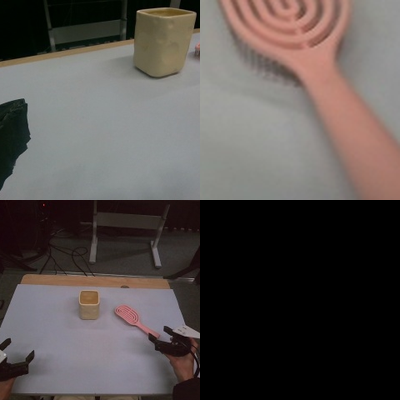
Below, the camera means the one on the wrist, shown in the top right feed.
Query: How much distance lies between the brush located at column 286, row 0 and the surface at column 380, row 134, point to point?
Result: 10.2 cm
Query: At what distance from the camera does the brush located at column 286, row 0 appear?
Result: 24.2 cm
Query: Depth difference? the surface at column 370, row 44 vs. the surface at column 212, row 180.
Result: 5.5 cm
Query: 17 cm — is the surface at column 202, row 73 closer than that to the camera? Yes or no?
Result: No
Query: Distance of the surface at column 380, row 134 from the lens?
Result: 18.4 cm
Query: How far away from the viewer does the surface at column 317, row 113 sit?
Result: 22.6 cm
